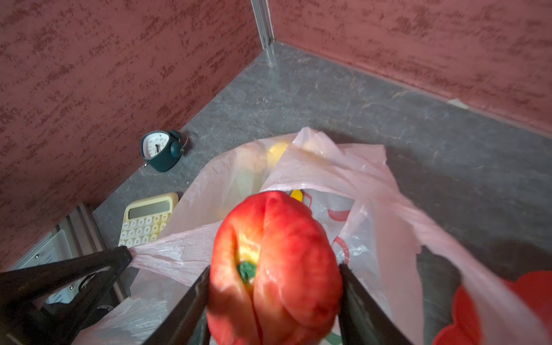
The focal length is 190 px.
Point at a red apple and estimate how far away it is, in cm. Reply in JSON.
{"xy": [274, 286], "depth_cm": 6.8}
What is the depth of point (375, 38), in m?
0.452
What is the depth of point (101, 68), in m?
0.415
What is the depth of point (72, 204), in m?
0.503
